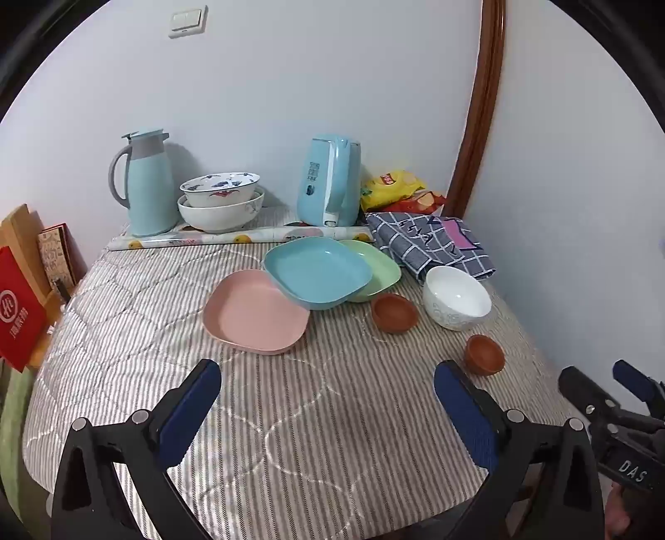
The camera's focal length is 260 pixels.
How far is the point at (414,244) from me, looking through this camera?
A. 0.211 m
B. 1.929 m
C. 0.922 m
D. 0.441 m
D
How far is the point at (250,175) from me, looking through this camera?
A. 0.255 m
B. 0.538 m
B
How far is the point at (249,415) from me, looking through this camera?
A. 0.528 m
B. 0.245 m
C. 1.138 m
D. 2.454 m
B
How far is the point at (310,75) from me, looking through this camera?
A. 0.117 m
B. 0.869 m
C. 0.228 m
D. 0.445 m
D
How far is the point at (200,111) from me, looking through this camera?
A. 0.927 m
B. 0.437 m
B
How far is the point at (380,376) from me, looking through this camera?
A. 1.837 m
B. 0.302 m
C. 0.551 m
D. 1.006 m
B
